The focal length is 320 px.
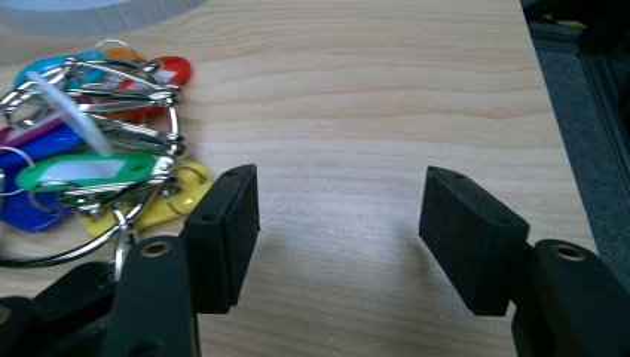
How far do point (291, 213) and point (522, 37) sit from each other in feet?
0.479

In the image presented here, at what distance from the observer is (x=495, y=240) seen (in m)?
0.067

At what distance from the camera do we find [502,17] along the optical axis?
0.168m

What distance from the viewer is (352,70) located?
0.152m

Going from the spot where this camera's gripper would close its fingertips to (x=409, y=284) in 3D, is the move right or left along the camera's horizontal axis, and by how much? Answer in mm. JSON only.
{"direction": "right", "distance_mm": 22}

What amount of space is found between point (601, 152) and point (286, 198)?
113.9 cm

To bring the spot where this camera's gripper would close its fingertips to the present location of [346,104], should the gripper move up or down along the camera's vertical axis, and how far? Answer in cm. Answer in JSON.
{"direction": "up", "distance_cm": 3.9}

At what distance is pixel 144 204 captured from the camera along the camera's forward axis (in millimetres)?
111

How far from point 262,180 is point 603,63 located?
4.582 ft

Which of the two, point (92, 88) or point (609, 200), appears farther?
point (609, 200)

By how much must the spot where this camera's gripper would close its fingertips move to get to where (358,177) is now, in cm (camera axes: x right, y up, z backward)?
(0.8, 0.7, -1.2)

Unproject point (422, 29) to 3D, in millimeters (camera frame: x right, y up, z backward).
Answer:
(56, 77, -165)

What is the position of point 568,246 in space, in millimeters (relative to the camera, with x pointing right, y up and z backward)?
(51, -14, -65)

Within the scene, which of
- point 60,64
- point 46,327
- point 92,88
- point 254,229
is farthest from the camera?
point 60,64

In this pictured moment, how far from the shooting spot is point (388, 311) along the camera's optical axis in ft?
0.332

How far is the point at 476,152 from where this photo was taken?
12.9 cm

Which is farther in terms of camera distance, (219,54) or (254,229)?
(219,54)

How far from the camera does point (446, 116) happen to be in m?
0.138

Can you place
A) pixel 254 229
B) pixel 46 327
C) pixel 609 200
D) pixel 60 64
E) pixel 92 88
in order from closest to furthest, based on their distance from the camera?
pixel 46 327, pixel 254 229, pixel 92 88, pixel 60 64, pixel 609 200

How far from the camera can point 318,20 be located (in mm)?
171

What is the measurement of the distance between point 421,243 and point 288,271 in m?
0.046

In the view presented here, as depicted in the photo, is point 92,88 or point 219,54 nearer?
point 92,88

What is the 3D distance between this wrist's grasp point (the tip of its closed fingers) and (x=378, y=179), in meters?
0.021

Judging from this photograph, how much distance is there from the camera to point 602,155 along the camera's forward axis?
35.55 inches

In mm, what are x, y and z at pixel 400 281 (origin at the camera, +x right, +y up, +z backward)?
(28, -34, -106)
